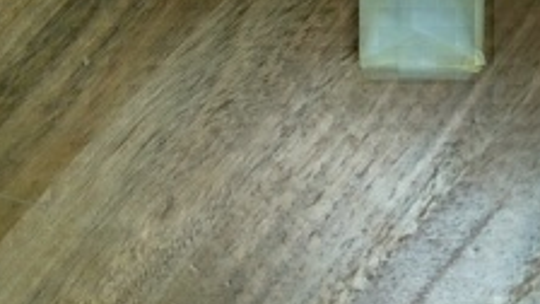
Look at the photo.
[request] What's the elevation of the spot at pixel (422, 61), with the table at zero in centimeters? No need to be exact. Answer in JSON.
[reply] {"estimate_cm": 3}
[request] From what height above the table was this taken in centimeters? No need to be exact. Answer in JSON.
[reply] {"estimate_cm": 22}
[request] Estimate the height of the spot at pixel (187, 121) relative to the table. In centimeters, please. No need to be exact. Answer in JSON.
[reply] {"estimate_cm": 0}
